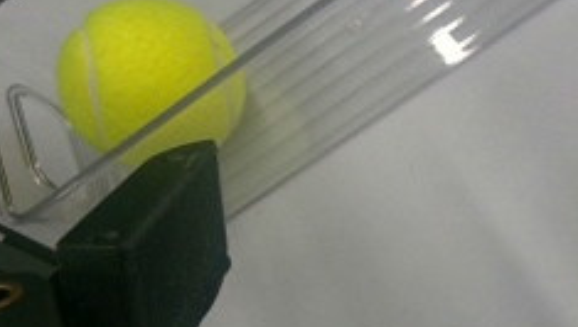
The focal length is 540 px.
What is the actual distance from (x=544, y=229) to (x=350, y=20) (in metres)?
0.125

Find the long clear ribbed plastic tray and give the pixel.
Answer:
(443, 1)

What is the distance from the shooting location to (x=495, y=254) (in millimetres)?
179

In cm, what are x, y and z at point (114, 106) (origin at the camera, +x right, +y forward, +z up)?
(-5.9, 19.7, 1.9)

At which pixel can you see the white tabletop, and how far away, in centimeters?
(493, 259), 17.9 centimeters

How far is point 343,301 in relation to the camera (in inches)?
7.78

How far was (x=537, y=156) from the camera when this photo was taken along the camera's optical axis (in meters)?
0.185

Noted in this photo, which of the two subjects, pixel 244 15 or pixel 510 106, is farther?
pixel 244 15

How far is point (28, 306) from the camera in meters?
0.071

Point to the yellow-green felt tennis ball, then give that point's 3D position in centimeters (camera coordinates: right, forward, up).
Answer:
(148, 74), at (-4.7, 19.5, 3.0)

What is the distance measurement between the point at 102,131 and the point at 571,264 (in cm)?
17.0

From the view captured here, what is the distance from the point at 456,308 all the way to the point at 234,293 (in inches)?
3.50

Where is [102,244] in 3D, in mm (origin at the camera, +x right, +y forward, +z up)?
(-23, 71, -10)

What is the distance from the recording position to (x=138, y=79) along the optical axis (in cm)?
19.5

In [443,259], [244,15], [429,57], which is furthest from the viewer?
[244,15]

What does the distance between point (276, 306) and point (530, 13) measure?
15.4 centimetres

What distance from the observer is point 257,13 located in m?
0.266

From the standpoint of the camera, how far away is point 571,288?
0.538 ft

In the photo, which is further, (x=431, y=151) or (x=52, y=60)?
(x=52, y=60)

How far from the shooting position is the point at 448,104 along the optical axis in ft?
0.682
